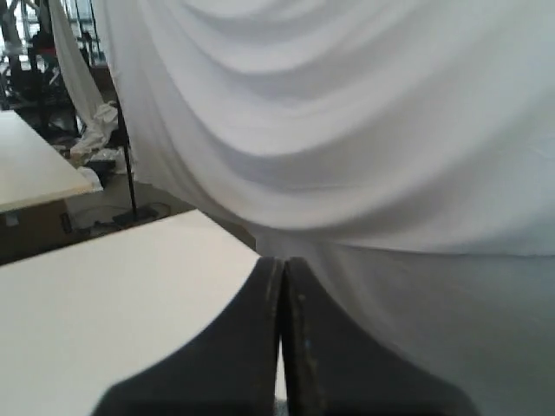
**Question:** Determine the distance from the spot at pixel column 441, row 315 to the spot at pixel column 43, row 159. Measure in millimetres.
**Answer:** Looks like 1398 millimeters.

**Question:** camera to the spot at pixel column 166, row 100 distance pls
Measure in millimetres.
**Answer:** 1876 millimeters or so.

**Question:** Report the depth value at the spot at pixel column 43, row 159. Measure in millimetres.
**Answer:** Somewhere near 1537 millimeters.

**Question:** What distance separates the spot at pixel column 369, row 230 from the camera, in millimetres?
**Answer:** About 1234 millimeters from the camera.

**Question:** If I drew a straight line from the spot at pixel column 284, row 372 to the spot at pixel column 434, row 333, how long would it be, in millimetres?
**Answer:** roughly 1182 millimeters

